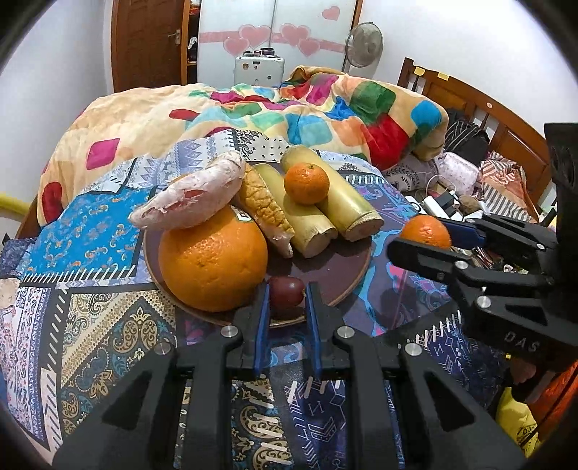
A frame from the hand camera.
### Need depth of the small dark fruit at 285,293 from the camera. Measure in mm.
117 millimeters.

### distance camera point 192,180
Measure in mm.
92 millimeters.

### Where along the depth axis is point 270,71, counting from the camera in mm?
1284 millimeters.

### How far is point 251,408 from where the picture was taken in mm?
99 millimeters.

### Say which is nearer to the lens: point 241,352 or point 123,116.
Point 241,352.

